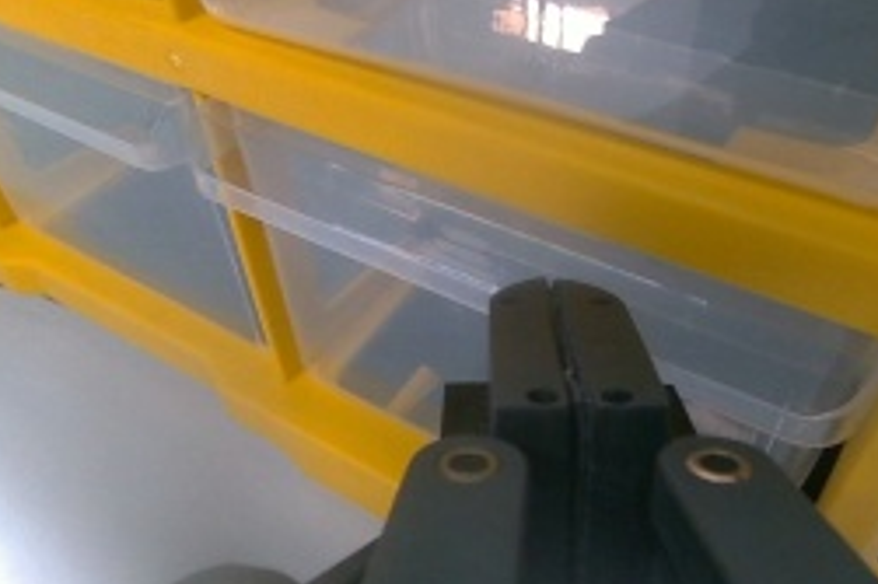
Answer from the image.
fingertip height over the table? ~9.0 cm.
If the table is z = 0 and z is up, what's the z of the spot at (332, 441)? ~2.5 cm.
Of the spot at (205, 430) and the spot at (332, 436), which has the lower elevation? The spot at (205, 430).
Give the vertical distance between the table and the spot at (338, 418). ~2.6 cm.
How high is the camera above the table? ~17.3 cm.
